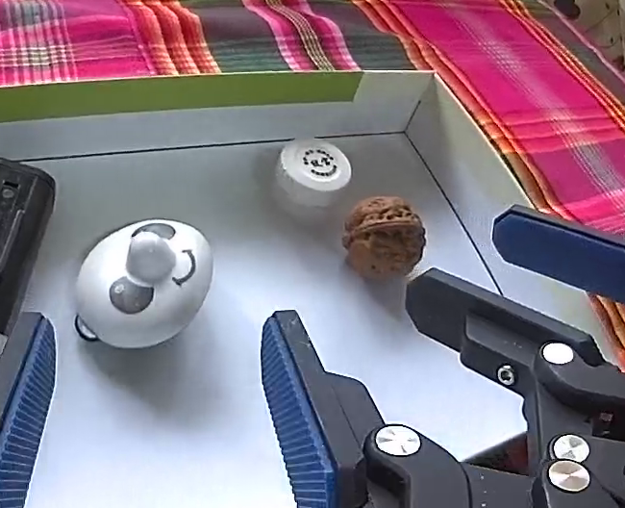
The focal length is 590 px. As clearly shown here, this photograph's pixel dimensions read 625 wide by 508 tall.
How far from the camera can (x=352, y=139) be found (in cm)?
25.0

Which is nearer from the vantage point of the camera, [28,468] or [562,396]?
[28,468]

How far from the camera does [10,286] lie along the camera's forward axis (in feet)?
0.477

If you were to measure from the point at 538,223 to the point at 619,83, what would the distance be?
0.296 metres

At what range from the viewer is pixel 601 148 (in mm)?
322

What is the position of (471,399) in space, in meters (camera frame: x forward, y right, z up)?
(0.193, 0.056, -0.049)

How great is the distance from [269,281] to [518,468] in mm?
107

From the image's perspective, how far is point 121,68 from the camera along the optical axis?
0.239 meters

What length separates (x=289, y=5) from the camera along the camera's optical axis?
0.313 m

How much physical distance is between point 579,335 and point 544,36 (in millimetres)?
343

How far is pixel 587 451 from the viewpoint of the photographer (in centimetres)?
8.9

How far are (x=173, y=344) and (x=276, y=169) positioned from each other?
7.3cm

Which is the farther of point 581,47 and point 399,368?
point 581,47

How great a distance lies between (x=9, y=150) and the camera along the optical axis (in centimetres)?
18.3

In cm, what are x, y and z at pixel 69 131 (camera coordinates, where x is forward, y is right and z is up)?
(18.8, -8.3, 4.2)

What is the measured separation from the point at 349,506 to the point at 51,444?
3.91 inches

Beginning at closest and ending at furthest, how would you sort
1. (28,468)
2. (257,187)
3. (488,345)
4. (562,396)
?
1. (28,468)
2. (562,396)
3. (488,345)
4. (257,187)

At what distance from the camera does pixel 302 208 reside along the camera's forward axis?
209 mm

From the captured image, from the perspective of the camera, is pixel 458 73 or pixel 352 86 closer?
pixel 352 86

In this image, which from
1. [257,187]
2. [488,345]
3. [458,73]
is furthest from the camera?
[458,73]

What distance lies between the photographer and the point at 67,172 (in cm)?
19.4

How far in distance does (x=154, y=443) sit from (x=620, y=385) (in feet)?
0.384

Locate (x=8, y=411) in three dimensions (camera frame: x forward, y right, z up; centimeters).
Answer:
(8.2, -4.6, -2.6)
